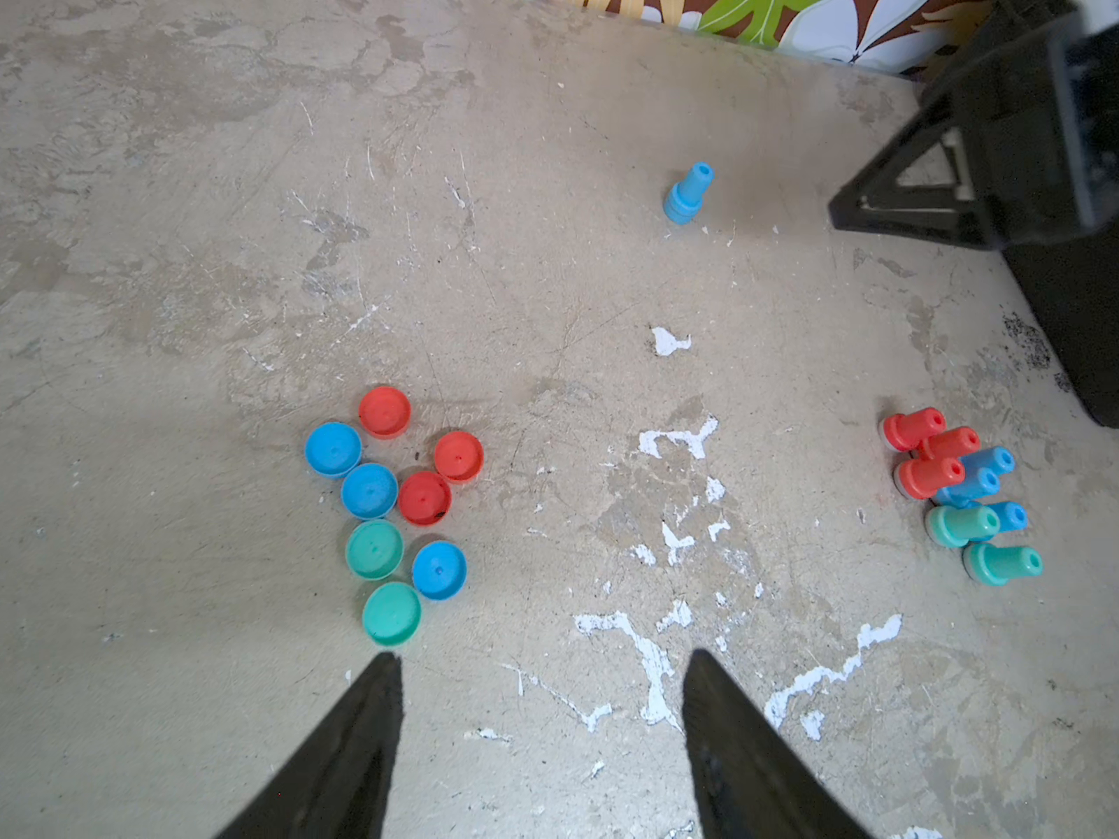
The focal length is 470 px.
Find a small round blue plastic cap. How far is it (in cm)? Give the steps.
Position in the image: (439, 563)
Endpoints: (412, 570), (466, 570)
Apparent size = 466 − 412 = 54 px
Actual size ≈ 2.6 cm
Distance from the camera = focal length × actual size / apparent size = 470 × 2.6 / 54 = 22.6 cm
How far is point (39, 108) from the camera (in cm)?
26.2
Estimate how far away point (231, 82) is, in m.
0.30
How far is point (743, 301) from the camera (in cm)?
35.8
